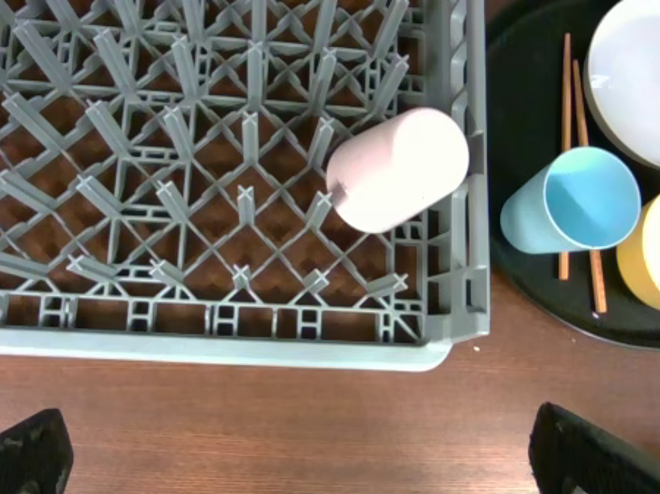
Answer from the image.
Suppose the picture is shown in a mirror. Does the dishwasher rack at (129, 176) then appear on the left?
no
To slide the round black tray at (522, 103) to the horizontal centre of the photo, which way should it move, right or left?
left
